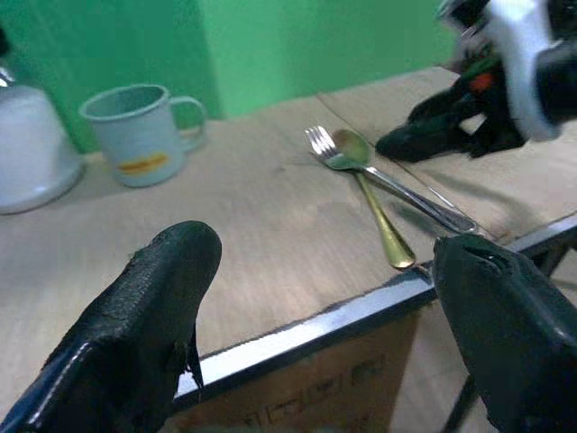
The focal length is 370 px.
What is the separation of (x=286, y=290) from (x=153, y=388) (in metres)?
0.199

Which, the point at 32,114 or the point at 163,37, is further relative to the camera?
the point at 163,37

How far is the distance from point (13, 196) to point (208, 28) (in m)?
0.276

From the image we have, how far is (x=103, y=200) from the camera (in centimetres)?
37.4

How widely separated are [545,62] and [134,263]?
0.769ft

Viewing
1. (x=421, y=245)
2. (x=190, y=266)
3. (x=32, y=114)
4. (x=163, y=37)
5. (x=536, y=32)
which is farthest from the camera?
(x=163, y=37)

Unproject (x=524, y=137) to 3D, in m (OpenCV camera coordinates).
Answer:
(0.149, -0.050, 0.234)

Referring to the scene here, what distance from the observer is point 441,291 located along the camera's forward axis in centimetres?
9.7

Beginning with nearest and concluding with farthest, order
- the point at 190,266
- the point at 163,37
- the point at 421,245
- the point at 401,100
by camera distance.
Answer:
1. the point at 190,266
2. the point at 421,245
3. the point at 163,37
4. the point at 401,100

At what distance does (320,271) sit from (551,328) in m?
0.217

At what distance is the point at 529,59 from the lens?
20.6 cm

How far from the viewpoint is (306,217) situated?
323 mm

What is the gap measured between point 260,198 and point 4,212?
0.847 ft

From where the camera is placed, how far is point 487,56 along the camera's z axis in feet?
0.733

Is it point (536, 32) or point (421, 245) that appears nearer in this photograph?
point (536, 32)

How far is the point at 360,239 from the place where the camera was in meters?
0.297

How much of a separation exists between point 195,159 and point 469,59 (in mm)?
293

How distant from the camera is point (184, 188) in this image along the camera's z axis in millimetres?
376

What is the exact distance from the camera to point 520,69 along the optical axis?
0.209 m

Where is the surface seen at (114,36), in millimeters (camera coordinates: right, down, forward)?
(-193, -196, 398)

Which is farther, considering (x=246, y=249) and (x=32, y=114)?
(x=32, y=114)

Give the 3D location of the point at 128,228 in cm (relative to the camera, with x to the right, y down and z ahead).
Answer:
(-14.9, 1.1, 33.5)

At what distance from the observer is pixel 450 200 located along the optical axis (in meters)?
0.325
